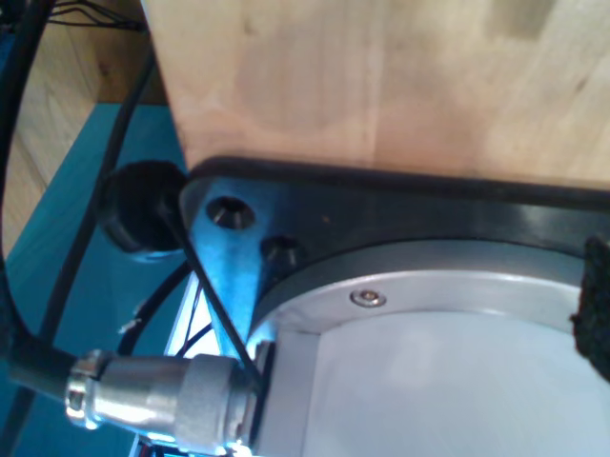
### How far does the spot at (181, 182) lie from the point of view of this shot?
14 centimetres from the camera.

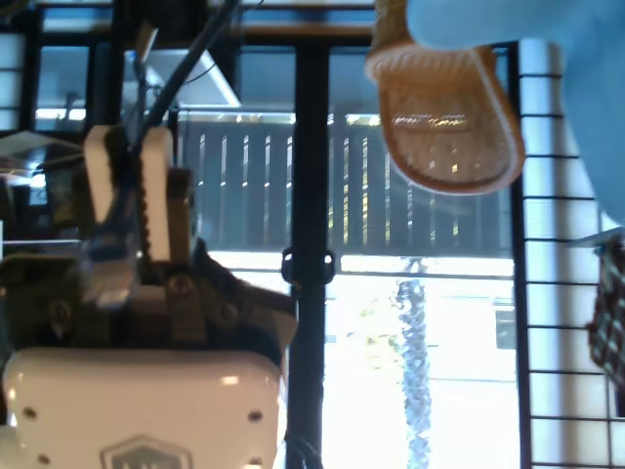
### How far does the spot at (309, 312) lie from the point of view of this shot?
238 centimetres from the camera.

